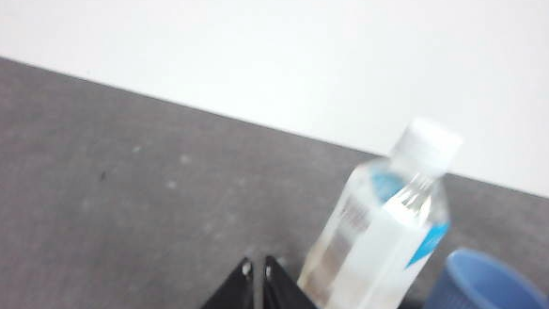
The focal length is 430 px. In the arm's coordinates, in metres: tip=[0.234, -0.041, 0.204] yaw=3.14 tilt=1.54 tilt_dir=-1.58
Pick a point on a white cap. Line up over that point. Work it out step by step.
White cap: pixel (426, 145)
Spot straight below the gripper: below the image
Error right in the image ≈ 0.086 m
Error up in the image ≈ 0.114 m
Image right, in the arm's axes = (cos(yaw), sin(yaw)) = (cos(3.14), sin(3.14)) = (-1.000, 0.002)
Image up, in the arm's axes = (-sin(yaw), cos(yaw)) = (-0.002, -1.000)
Move = error right * image right + error up * image up = 0.086 * (-1.000, 0.002) + 0.114 * (-0.002, -1.000) = (-0.086, -0.114) m
New position = tip + move = (0.234, -0.041) + (-0.086, -0.114) = (0.148, -0.155) m
Distance to move = sqrt((-0.086)^2 + (-0.114)^2) = 0.143 m
Already lined up (within 0.02 m)? 0.143 >= 0.02, so no
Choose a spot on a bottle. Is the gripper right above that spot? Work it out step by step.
Bottle: pixel (386, 225)
Spot straight below the gripper: below the image
Error right in the image ≈ 0.078 m
Error up in the image ≈ 0.098 m
Image right, in the arm's axes = (cos(yaw), sin(yaw)) = (cos(3.14), sin(3.14)) = (-1.000, 0.002)
Image up, in the arm's axes = (-sin(yaw), cos(yaw)) = (-0.002, -1.000)
Move = error right * image right + error up * image up = 0.078 * (-1.000, 0.002) + 0.098 * (-0.002, -1.000) = (-0.078, -0.098) m
New position = tip + move = (0.234, -0.041) + (-0.078, -0.098) = (0.156, -0.139) m
Distance to move = sqrt((-0.078)^2 + (-0.098)^2) = 0.125 m
Lined up (within 0.02 m)? 0.125 >= 0.02, so no
